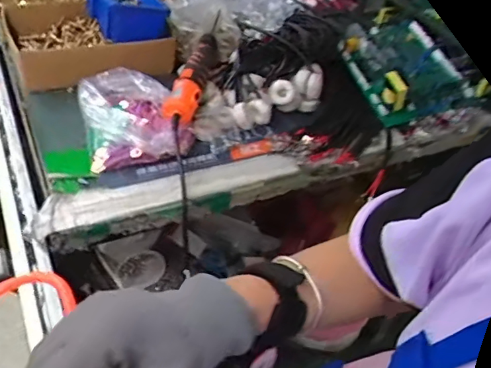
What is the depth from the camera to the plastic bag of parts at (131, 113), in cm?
74.4
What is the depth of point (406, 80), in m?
0.860
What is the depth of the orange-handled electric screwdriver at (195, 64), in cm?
81.3
